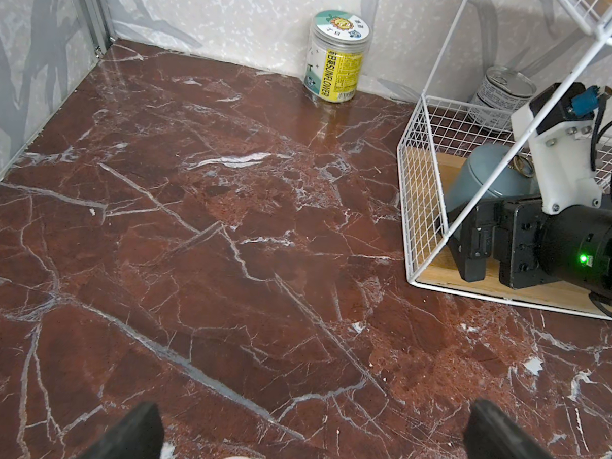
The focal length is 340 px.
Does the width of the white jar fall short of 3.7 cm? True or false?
False
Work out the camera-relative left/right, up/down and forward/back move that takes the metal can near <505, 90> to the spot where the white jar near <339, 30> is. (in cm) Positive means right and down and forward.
-24.0, -5.9, -3.9
